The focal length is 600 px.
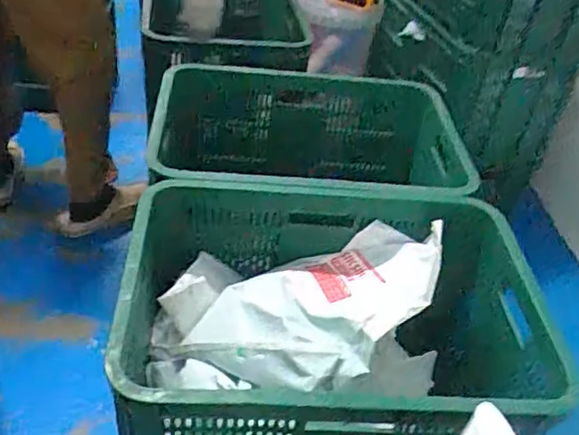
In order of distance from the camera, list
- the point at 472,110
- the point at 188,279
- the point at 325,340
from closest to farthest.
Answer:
the point at 325,340, the point at 188,279, the point at 472,110

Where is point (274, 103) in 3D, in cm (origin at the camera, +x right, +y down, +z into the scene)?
(-3.2, -24.0, 127.8)

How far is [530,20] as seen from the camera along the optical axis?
1.37 meters

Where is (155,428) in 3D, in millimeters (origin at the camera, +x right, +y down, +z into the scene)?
(-138, 217, 622)

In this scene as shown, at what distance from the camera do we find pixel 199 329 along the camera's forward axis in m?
0.83

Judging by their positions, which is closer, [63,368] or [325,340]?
[325,340]

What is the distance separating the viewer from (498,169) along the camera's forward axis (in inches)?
62.55

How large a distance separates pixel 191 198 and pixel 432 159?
497mm

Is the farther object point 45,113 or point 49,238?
point 45,113

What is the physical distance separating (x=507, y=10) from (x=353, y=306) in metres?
0.85

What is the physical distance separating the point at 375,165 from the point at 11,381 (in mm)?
903

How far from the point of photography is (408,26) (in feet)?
5.22

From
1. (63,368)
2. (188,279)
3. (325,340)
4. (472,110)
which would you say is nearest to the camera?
(325,340)

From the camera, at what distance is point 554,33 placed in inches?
55.50

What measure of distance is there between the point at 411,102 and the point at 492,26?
1.035ft

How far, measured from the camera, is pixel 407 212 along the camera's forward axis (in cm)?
92.1

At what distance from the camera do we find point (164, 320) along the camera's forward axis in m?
0.86

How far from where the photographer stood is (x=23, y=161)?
183.7 cm

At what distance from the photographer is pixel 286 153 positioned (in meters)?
1.32

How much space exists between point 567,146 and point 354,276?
976 mm

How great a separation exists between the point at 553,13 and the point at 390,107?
1.586 feet

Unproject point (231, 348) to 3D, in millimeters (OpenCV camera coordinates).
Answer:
(-76, 171, 792)
